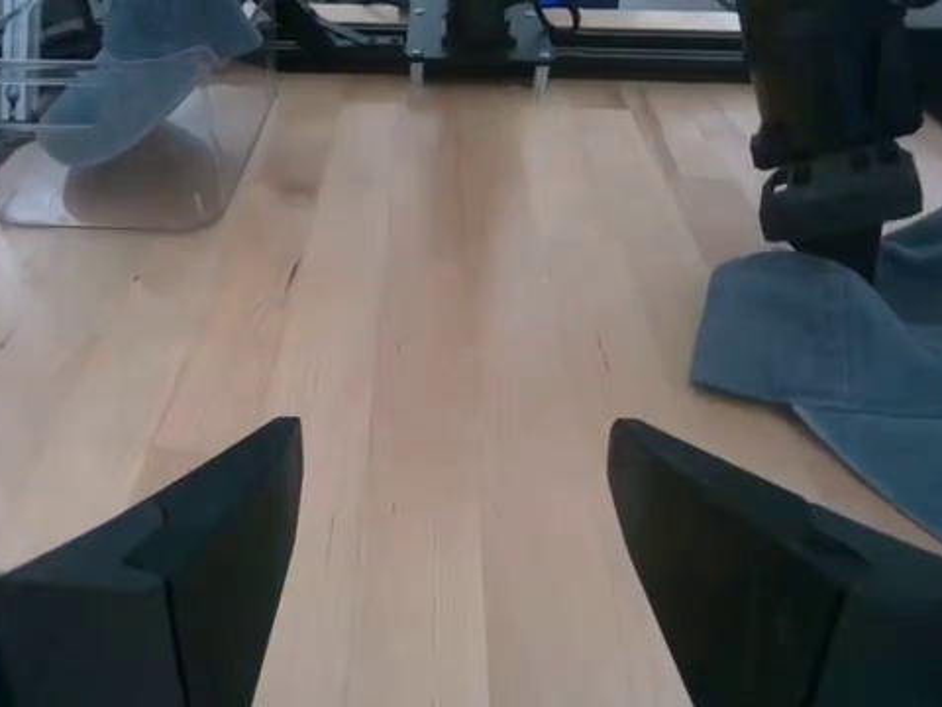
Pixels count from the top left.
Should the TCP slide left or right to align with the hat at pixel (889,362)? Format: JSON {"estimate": "right"}
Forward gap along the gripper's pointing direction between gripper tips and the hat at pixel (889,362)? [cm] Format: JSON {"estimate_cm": 15.9}
